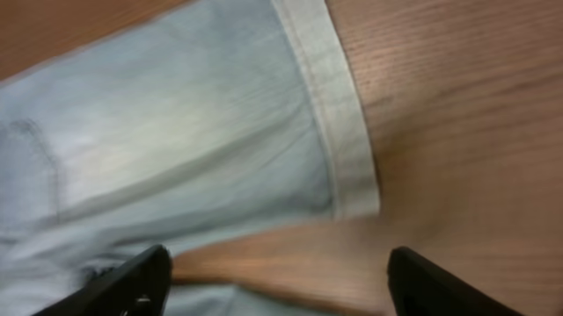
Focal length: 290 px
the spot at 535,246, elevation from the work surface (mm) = 0
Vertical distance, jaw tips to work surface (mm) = 144
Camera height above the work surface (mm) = 229
